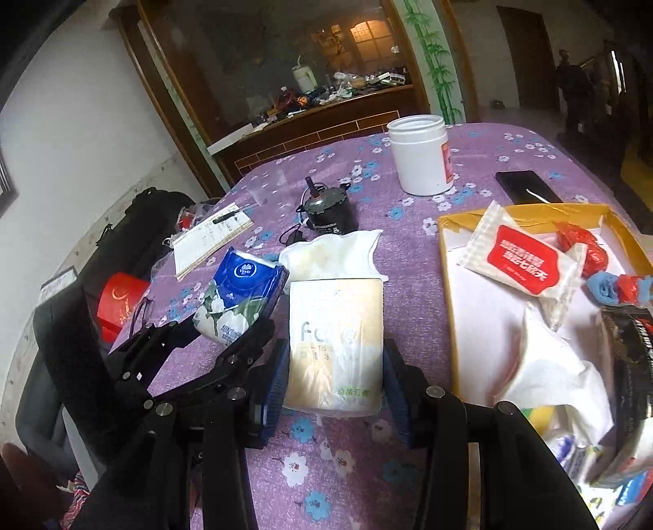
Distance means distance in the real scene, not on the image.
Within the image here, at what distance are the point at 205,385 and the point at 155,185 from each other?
1843 millimetres

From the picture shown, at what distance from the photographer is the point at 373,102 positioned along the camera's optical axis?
92.9cm

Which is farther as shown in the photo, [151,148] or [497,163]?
[151,148]

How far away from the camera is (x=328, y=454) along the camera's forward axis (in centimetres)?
15.5

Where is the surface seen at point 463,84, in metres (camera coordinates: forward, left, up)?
(0.808, -0.633, 0.950)

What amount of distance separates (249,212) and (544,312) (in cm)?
53.2

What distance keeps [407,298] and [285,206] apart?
32.4cm

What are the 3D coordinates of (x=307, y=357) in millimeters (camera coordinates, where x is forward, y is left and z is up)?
(116, 12, -37)

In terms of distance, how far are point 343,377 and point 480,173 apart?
0.395m

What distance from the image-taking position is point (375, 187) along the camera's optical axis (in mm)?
396

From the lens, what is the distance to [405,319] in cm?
21.5

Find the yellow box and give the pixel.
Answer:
(453, 285)

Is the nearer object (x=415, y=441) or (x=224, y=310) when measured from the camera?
(x=415, y=441)

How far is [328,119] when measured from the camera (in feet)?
3.358

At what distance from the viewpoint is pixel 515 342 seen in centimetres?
15.6

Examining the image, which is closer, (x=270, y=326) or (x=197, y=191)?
(x=270, y=326)

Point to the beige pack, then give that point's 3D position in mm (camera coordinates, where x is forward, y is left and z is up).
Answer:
(337, 347), at (114, -2, -31)

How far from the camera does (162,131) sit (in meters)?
1.296

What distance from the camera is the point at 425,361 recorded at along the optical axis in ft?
0.595
